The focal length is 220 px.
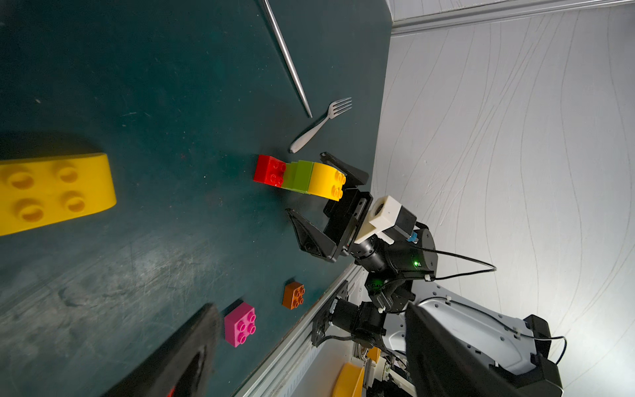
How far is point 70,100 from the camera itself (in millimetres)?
131

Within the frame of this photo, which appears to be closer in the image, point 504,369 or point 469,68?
point 504,369

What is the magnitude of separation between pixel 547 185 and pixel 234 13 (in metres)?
0.804

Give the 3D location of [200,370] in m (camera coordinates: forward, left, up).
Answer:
(0.077, 0.039, -0.058)

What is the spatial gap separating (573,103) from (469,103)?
0.733ft

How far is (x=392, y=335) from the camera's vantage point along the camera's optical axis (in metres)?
0.468

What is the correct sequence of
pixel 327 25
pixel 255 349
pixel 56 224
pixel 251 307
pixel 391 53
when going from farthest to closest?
pixel 391 53, pixel 327 25, pixel 255 349, pixel 251 307, pixel 56 224

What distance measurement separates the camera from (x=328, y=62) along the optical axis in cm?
38.9

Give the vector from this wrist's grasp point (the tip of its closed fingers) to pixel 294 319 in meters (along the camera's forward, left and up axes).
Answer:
(0.332, 0.037, -0.178)

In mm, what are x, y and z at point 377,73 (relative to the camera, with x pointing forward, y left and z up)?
(641, -183, 319)

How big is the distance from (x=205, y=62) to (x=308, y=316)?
1.505 ft

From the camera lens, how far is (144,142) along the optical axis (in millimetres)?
168

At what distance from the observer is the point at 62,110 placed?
0.129m

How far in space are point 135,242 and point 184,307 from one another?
0.277ft

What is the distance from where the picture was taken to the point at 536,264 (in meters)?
0.610

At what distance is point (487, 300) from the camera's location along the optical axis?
666 mm

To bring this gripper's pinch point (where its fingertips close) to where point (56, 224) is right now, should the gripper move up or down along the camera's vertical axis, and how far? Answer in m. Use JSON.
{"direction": "up", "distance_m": 0.032}

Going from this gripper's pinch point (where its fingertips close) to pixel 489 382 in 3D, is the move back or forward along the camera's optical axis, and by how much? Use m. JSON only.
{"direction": "back", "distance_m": 0.034}

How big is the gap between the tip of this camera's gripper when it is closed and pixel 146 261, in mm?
162

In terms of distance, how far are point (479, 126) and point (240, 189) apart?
2.340ft

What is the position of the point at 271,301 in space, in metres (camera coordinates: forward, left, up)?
(0.350, 0.067, -0.161)

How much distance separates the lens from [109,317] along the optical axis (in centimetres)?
16.5

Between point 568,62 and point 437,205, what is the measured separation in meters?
0.453

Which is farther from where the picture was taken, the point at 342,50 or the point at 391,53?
the point at 391,53

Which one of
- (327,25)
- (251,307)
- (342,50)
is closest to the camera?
(251,307)

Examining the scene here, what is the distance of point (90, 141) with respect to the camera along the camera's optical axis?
0.465 ft

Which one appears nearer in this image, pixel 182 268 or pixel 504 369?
pixel 182 268
